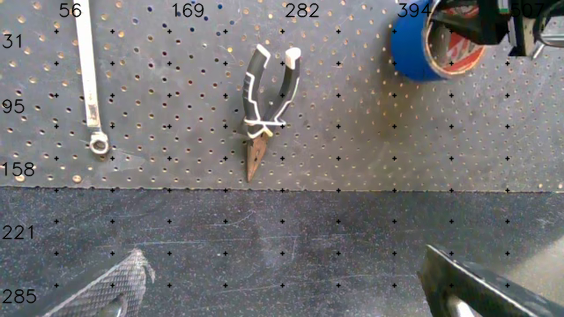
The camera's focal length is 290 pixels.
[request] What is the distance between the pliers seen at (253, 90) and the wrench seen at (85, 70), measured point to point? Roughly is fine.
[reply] approx. 162 mm
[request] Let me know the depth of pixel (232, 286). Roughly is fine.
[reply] approx. 252 mm
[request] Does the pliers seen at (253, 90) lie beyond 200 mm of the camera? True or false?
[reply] true
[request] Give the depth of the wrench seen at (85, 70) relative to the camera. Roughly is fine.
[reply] approx. 273 mm
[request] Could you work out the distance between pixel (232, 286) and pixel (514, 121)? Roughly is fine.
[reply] approx. 475 mm
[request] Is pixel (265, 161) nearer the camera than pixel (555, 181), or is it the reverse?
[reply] pixel (265, 161)
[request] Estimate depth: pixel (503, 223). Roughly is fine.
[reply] approx. 413 mm
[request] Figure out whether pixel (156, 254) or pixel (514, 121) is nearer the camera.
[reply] pixel (156, 254)
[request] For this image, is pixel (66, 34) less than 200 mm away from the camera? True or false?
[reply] false
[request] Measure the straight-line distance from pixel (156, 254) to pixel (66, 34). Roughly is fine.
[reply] approx. 221 mm
